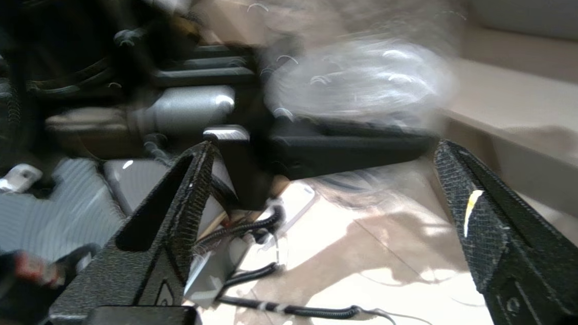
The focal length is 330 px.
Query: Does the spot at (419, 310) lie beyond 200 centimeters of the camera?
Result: no
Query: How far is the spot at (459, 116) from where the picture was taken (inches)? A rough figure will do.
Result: 14
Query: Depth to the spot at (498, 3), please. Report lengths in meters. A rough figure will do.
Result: 0.32
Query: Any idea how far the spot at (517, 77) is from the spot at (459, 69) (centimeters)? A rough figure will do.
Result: 6
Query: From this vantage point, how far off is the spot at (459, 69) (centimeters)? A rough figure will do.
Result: 37
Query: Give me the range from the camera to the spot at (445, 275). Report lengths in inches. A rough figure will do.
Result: 27
